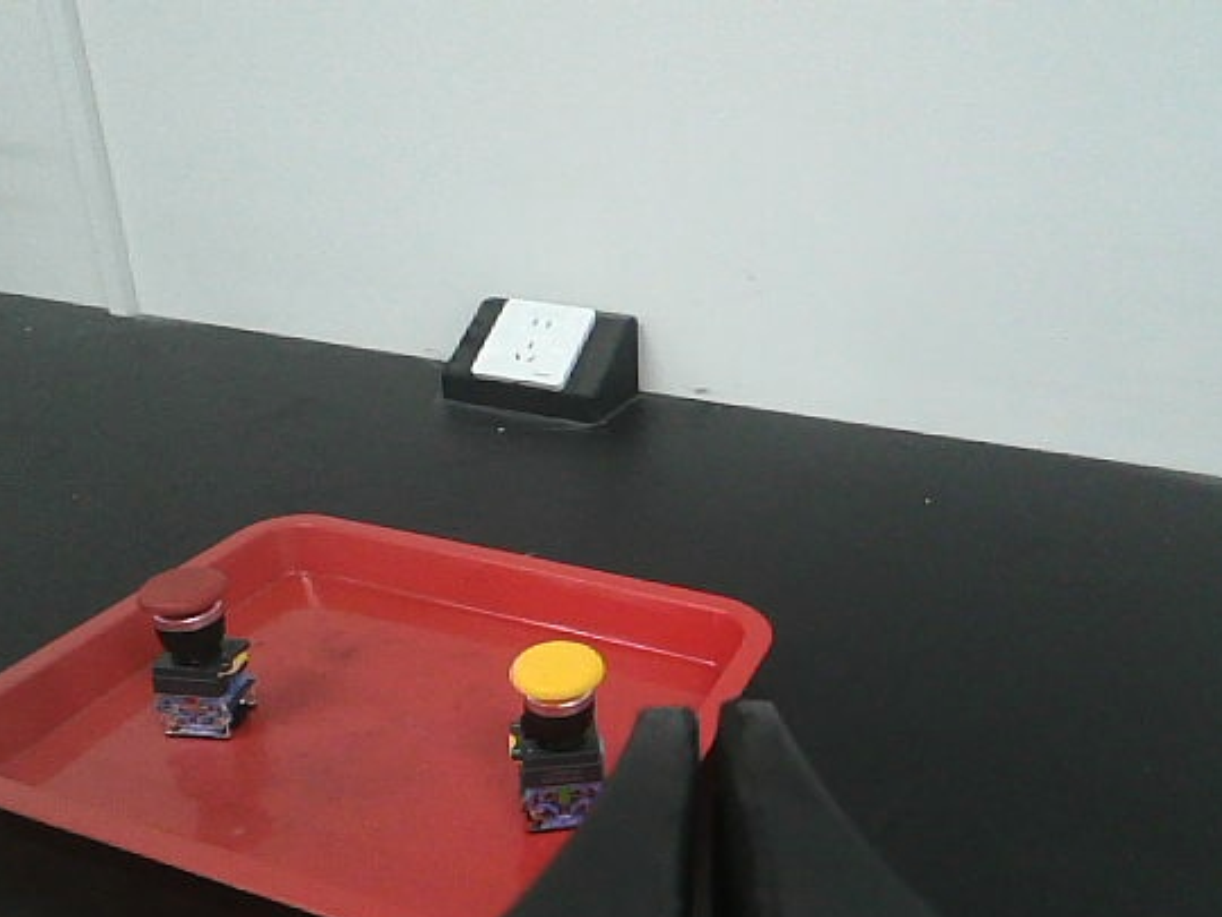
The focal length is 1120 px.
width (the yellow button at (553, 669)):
3.9 cm
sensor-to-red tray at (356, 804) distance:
49.7 cm
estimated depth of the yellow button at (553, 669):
46.3 cm
